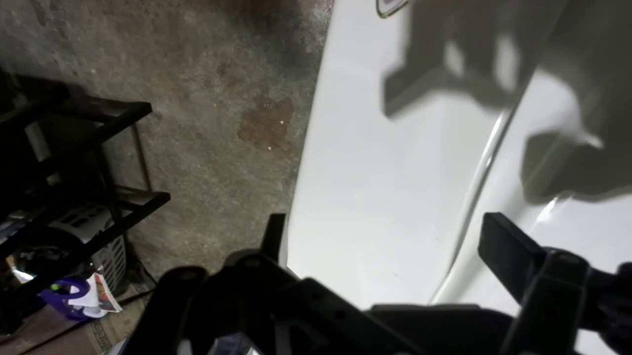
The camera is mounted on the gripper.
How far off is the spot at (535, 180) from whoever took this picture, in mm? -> 183 mm
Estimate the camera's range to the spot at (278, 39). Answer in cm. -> 108 cm
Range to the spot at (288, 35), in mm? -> 1065 mm
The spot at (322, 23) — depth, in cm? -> 102 cm
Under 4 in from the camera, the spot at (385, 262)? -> no
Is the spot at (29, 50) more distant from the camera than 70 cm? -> yes
